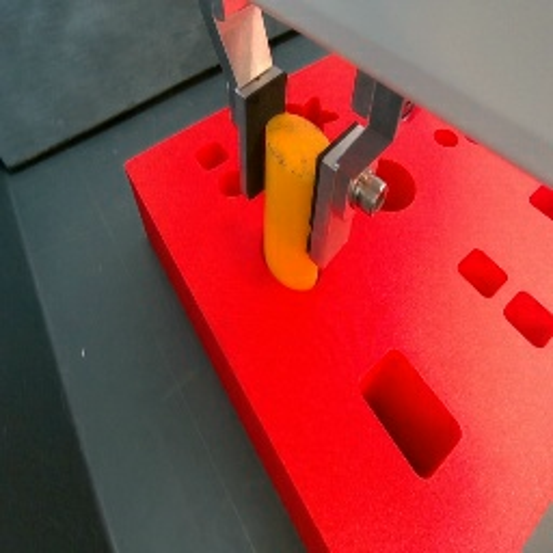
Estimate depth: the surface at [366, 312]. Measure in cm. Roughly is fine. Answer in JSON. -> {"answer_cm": 15}
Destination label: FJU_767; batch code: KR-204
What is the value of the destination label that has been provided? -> FJU_767
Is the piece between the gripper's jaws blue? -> No, it is not.
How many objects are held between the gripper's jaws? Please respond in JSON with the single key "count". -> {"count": 1}
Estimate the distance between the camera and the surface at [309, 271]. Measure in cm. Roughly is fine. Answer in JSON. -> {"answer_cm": 15}
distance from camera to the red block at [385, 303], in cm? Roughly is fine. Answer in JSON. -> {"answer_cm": 15}
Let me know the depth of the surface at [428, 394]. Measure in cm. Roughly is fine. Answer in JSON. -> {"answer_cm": 14}
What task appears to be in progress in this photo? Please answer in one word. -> Insertion
